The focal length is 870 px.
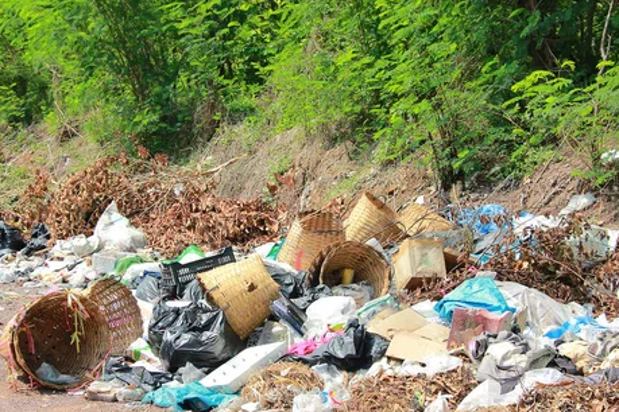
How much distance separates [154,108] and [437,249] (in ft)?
25.3

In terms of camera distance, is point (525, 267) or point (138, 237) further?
point (138, 237)

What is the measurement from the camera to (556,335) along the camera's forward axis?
564cm

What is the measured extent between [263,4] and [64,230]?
17.2 feet

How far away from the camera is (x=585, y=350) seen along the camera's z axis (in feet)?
16.8

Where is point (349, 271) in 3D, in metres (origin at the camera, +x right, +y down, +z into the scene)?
(0.33, 0.54, 7.17)

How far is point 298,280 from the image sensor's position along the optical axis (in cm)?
696

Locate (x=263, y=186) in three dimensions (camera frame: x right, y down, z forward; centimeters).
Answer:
(-59, -25, 1113)

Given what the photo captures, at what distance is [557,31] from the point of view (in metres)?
9.06

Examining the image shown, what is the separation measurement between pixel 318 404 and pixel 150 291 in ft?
9.06

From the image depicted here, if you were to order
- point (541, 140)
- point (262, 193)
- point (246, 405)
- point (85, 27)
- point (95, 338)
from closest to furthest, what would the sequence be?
point (246, 405) → point (95, 338) → point (541, 140) → point (262, 193) → point (85, 27)

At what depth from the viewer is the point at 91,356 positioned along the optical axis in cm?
628

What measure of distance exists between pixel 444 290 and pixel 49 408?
9.83 feet

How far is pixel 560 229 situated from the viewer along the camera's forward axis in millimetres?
6817

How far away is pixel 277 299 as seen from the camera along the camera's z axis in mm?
6451

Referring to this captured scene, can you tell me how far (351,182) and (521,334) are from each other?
4606 mm

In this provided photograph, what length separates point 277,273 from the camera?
7.04 meters

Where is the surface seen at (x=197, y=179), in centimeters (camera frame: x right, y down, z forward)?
(-141, -33, 1096)

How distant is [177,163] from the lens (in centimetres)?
1319

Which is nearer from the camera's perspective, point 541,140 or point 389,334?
point 389,334

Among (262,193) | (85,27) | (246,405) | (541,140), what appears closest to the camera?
(246,405)

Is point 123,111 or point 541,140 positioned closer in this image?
point 541,140

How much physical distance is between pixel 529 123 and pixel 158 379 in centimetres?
473
